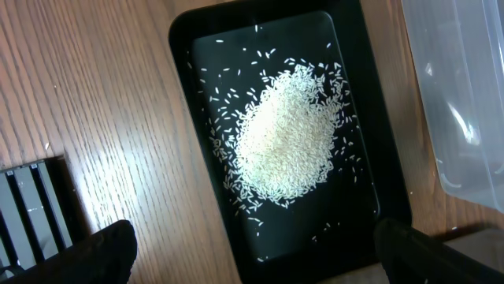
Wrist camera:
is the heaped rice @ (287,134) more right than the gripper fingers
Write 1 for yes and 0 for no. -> 1
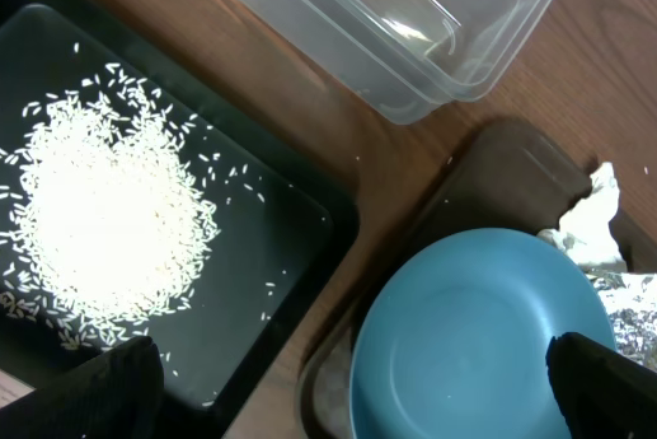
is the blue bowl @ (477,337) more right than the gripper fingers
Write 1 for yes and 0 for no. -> 1
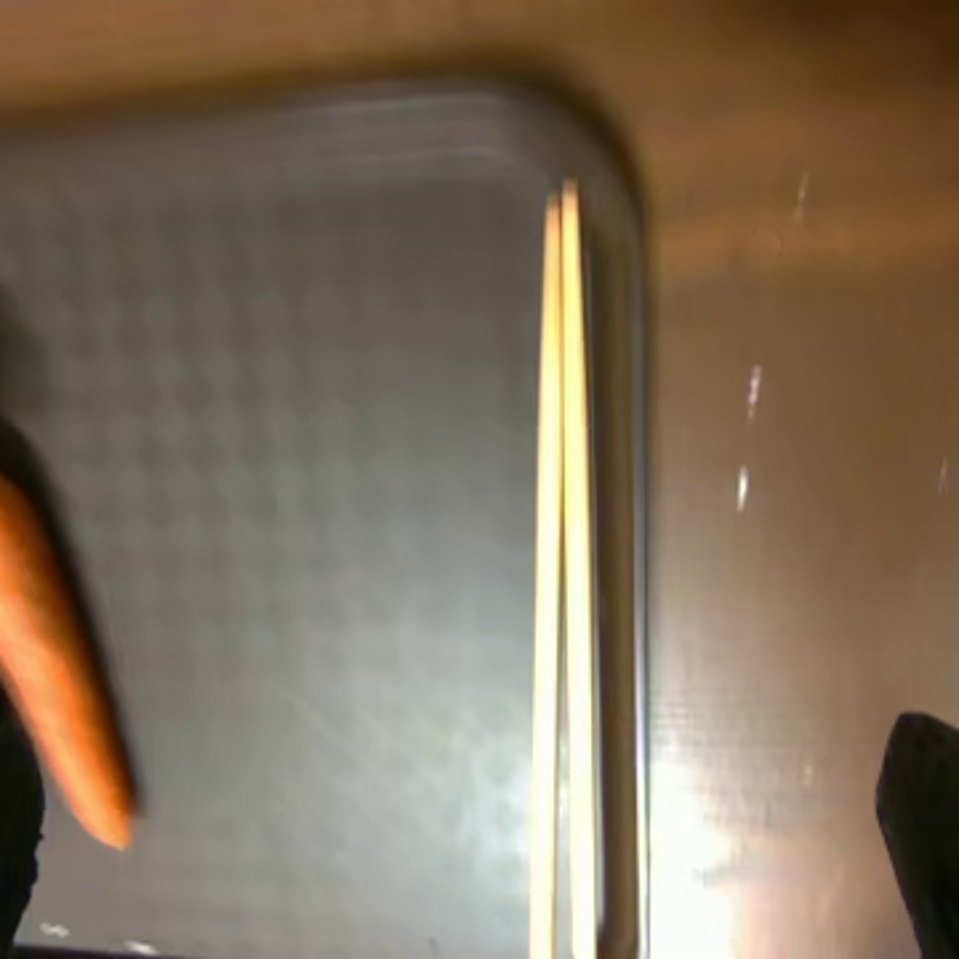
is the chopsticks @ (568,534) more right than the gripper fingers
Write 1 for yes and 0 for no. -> 1
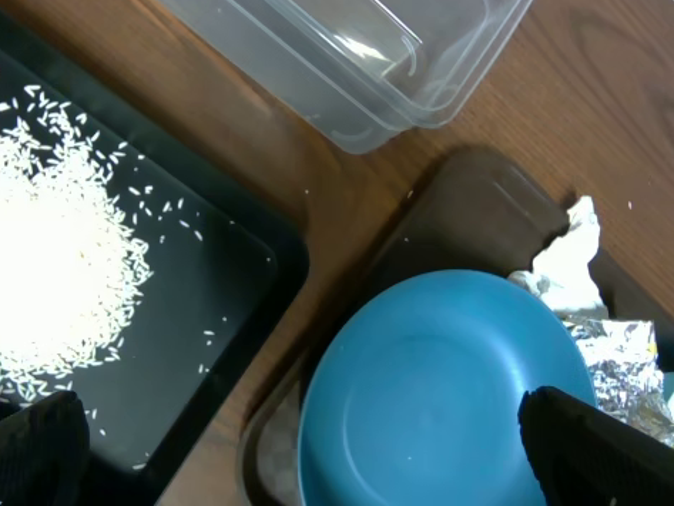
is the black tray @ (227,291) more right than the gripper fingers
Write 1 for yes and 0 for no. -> 0
